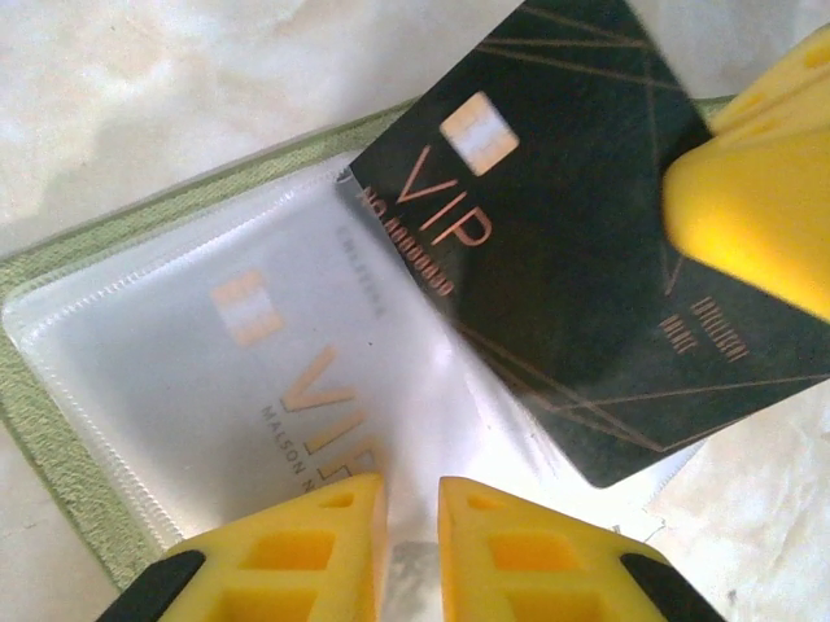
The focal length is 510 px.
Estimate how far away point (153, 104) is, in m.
0.087
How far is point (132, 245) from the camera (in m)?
0.085
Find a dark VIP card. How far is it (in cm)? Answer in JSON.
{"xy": [511, 188], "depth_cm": 8.7}
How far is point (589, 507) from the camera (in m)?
0.115
